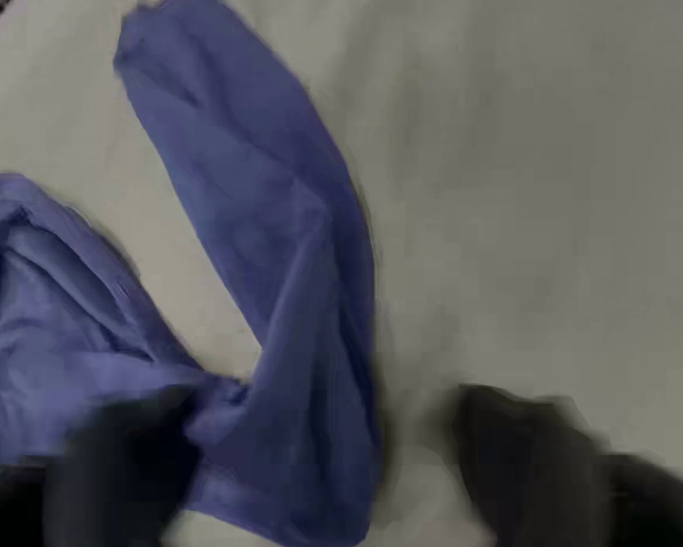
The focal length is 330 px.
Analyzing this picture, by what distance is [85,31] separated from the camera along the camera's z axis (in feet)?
0.647

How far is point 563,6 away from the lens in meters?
0.110

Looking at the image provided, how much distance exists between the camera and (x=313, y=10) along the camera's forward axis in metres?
0.143

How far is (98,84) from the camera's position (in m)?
0.184

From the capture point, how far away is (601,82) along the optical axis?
0.110 m

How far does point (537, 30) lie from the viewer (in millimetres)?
116

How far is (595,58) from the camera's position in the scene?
4.32 inches

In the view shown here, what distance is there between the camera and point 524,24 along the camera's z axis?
0.117m
